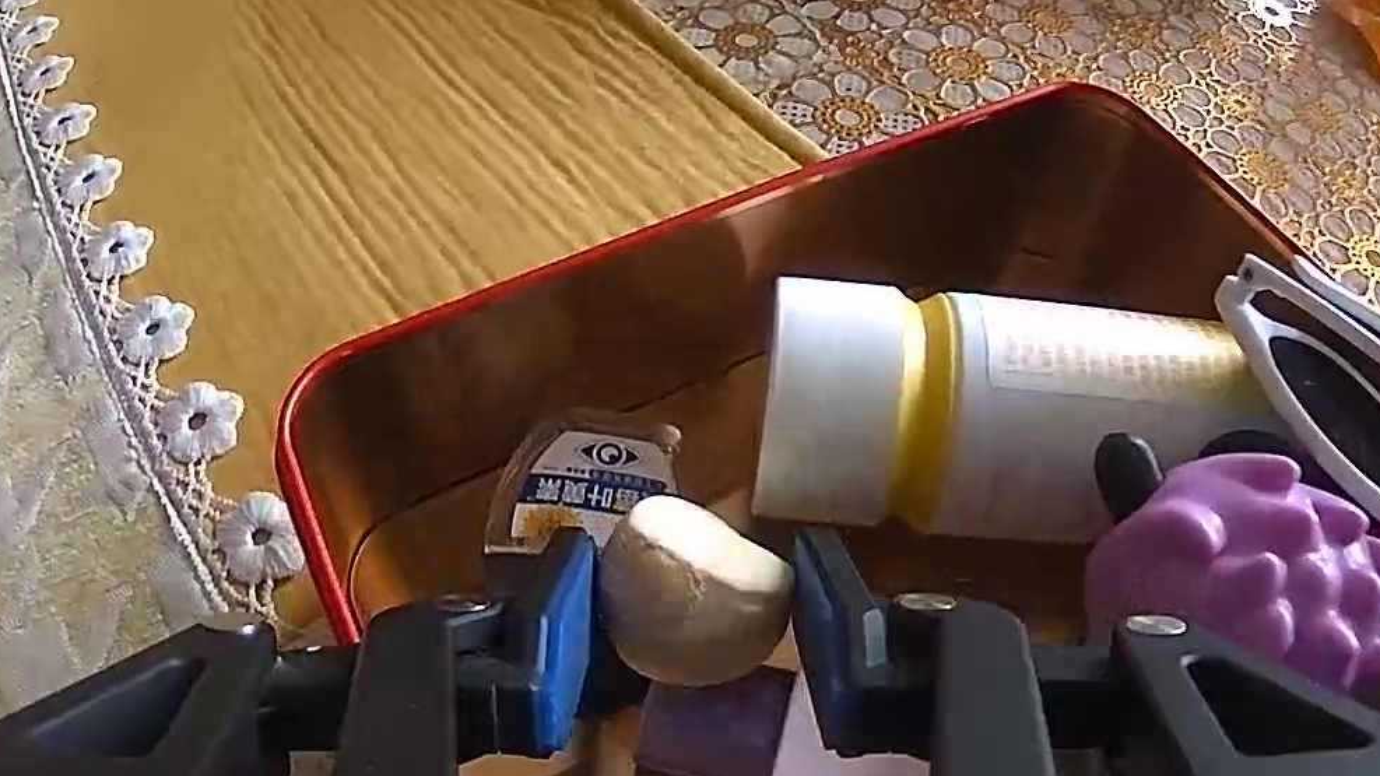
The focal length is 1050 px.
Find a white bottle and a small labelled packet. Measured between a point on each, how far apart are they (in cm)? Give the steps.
White bottle: at (1000, 406), depth ≈ 16.7 cm
Small labelled packet: at (587, 476), depth ≈ 18.6 cm
Difference in the image plane ≈ 7.1 cm
Depth difference = 18.6 − 16.7 = 1.9 cm
Total distance = √(difference in the image plane² + depth difference²) = √(7.1² + 1.9²) = 7.3 cm
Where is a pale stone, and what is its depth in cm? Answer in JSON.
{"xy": [692, 587], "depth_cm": 13.5}
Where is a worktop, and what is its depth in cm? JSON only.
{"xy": [1196, 98], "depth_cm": 31.7}
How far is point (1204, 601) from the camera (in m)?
0.12
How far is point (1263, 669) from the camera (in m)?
0.08
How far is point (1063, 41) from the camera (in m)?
0.33
